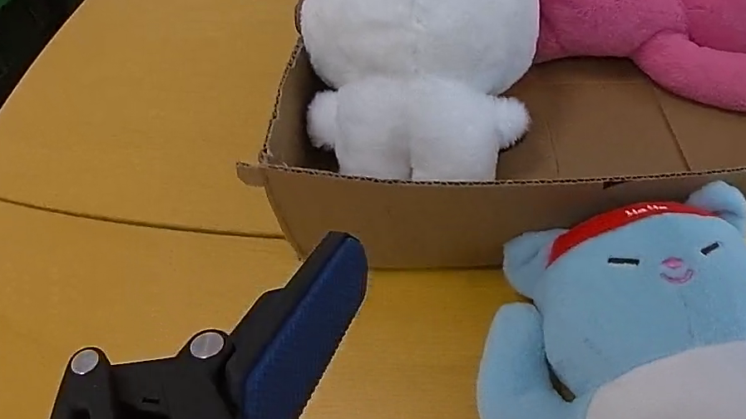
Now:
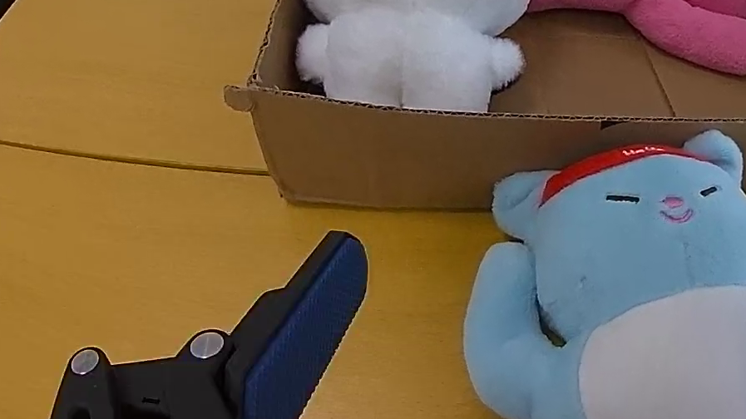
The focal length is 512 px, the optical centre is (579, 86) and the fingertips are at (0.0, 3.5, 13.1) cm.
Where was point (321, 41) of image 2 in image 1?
[330, 108]
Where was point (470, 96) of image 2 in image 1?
[477, 159]
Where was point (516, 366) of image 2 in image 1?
out of view
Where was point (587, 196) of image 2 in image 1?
[590, 259]
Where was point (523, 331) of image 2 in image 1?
[534, 387]
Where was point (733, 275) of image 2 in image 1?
[735, 331]
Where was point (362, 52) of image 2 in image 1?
[369, 120]
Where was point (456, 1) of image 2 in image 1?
[459, 66]
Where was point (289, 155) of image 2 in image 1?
[303, 223]
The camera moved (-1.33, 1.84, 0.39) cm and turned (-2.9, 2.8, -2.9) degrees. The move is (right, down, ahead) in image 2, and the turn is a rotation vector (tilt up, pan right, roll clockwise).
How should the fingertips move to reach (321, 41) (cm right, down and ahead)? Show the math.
Match in image 1: (330, 108)
Lens distortion: too large to triangulate
Depth ≈ 27.2 cm
Right of the camera ≈ -15.1 cm
Down from the camera ≈ -2.7 cm
From the fingertips = (right, down, depth) - fingertips = (-15.1, -2.7, 27.2) - (0.0, 3.5, 13.1) = (-15.1, -6.2, 14.1) cm
Between the fingers? no
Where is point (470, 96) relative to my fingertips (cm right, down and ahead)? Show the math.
Match in image 1: (477, 159)
Lens distortion: small
Without the rotation = (477, 159) rotated by (2.9, -2.8, 2.9) degrees = (448, 127)
Parallax in y = 127 - 96 = 31 px
Pixels from centre = 127 - 86 = 41 px
Depth = (focal length × move down - pixels from centre × move ahead) / parallax = (512 × 1.84 - 41 × 0.39) / 31 = (942.08 - 15.99) / 31 = 926.09 / 31 = 29.9 cm
Right of the camera = (x - centre x) × depth / focal length = (470 - 579) × 29.9 / 512 = -6.4 cm
Down from the camera = (y - centre y) × depth / focal length = (96 - 86) × 29.9 / 512 = 0.6 cm
From the fingertips = (right, down, depth) - fingertips = (-6.4, 0.6, 29.9) - (0.0, 3.5, 13.1) = (-6.4, -2.9, 16.8) cm
Between the fingers? no
